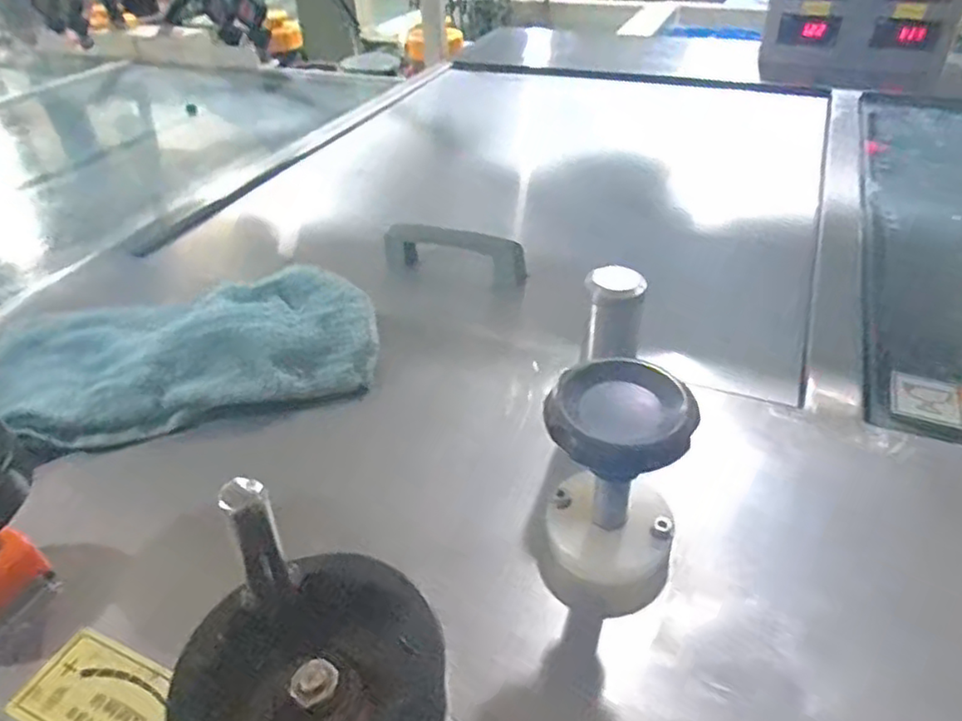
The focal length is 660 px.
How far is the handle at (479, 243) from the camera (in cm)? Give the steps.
Edge pixels: (384, 242), (527, 270)
True size ≈ 14.6 cm
Size in pixels = √((527 - 384)² + (270 - 242)²) = 146 px
Depth = focal length × true size / size in pixels = 660 × 14.6 / 146 = 66.0 cm
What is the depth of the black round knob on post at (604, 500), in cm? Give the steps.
Edge pixels: (632, 359), (580, 609)
True size ≈ 13.8 cm
Size in pixels = √((632 - 580)² + (609 - 359)²) = 255 px
Depth = focal length × true size / size in pixels = 660 × 13.8 / 255 = 35.7 cm
